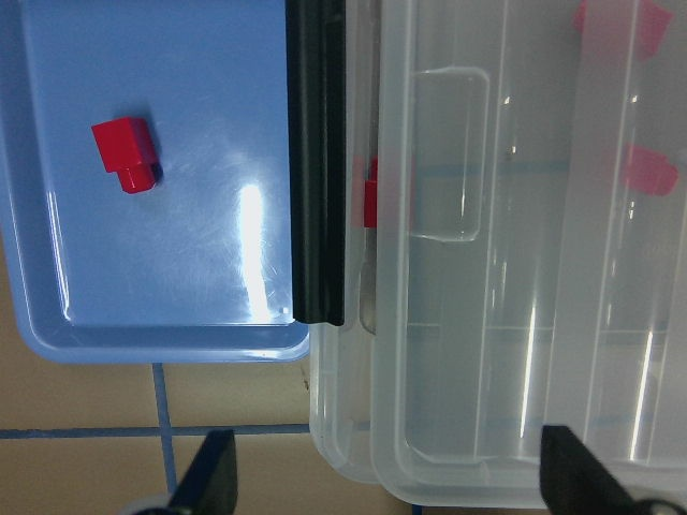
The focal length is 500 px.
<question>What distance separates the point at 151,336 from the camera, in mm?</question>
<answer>Close to 446 millimeters.</answer>
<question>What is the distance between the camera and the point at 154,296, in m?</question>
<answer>Estimated at 0.45 meters.</answer>
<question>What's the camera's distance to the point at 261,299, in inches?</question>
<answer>Roughly 18 inches from the viewpoint.</answer>
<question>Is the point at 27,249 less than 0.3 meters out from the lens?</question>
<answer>nope</answer>
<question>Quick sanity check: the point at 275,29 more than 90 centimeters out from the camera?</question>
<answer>nope</answer>
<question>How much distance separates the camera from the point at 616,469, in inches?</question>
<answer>Its depth is about 11 inches.</answer>
